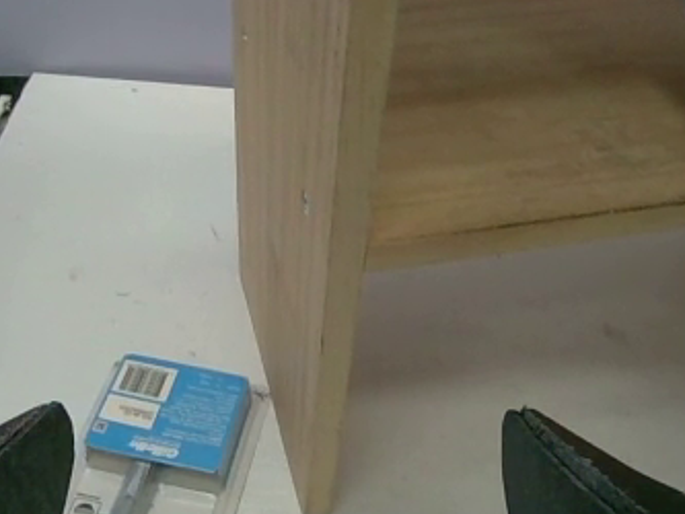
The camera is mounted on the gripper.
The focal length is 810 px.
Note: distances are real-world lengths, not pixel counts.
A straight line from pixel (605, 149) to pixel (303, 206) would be 132 mm long.
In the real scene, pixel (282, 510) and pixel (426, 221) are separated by 219 mm, point to point.
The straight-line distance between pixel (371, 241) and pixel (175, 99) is 466 mm.
